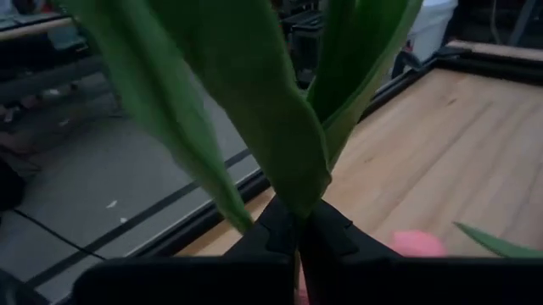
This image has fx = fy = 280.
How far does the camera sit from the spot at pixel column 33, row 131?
239.8 centimetres

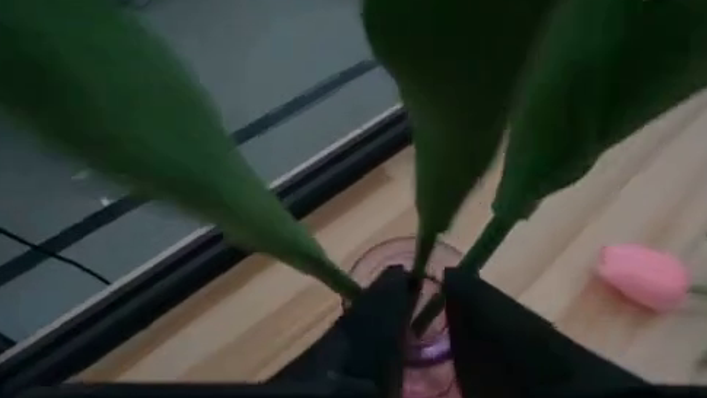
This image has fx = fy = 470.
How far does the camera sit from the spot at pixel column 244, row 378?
25.0 centimetres

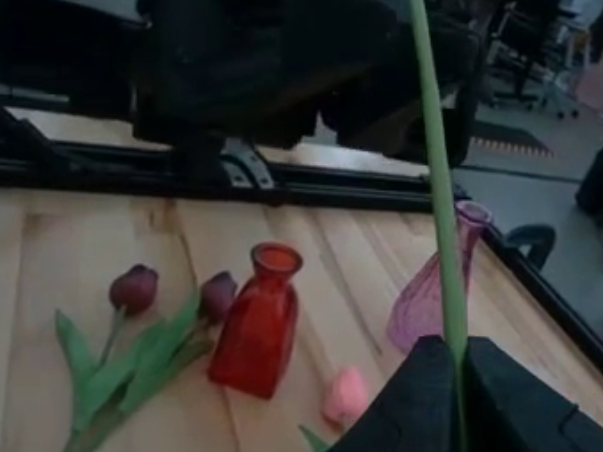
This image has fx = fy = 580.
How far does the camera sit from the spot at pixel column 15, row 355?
43.0 centimetres

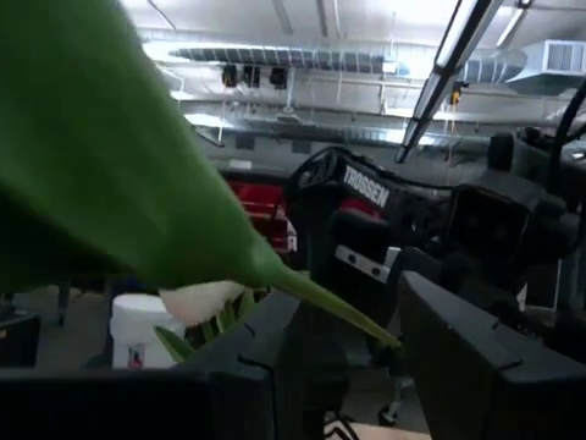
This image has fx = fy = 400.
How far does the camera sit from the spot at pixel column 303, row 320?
8.0 centimetres

